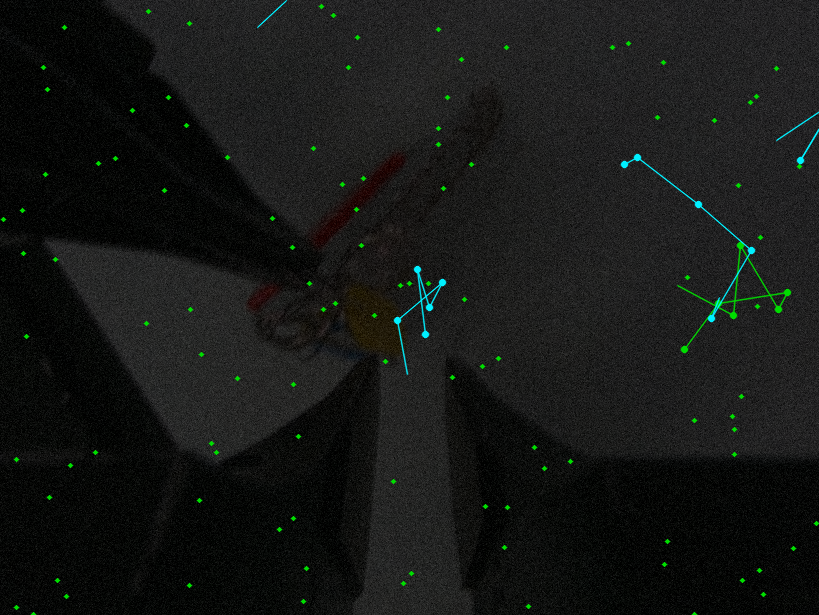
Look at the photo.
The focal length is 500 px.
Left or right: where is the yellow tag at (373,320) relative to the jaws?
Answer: Left.
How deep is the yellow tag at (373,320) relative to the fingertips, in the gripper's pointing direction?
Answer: 2.4 cm.
